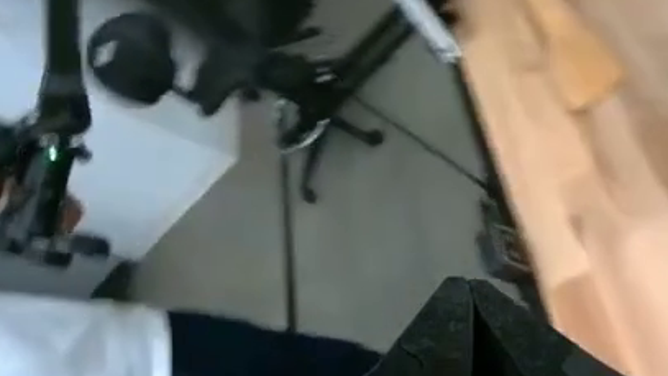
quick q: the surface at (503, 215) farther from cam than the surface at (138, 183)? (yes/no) No.
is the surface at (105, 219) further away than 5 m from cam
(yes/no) No.
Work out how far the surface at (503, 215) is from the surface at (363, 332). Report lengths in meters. 1.33
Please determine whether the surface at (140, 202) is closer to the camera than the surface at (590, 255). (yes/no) No.
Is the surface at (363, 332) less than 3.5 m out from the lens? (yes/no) Yes.
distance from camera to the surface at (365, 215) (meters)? 2.02
